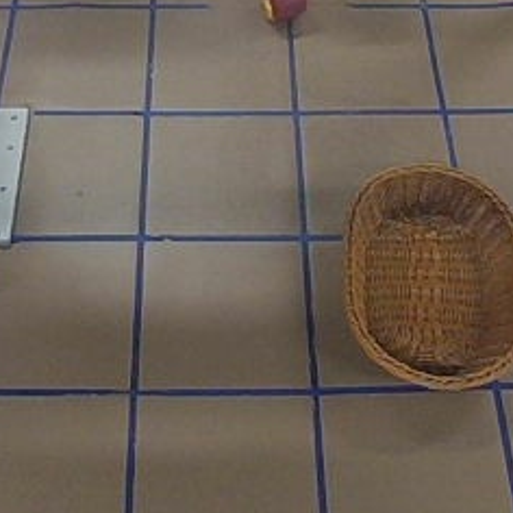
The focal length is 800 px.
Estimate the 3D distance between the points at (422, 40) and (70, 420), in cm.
87.6
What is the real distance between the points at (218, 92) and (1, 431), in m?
0.64
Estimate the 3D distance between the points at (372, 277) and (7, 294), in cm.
51.7
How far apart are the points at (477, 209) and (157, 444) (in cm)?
55.7
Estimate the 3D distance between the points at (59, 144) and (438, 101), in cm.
61.5
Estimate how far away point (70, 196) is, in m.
1.22
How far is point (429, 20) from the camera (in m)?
1.40
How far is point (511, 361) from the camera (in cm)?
102.2
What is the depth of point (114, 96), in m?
1.32
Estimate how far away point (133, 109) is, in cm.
130.5
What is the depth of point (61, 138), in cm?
127.7
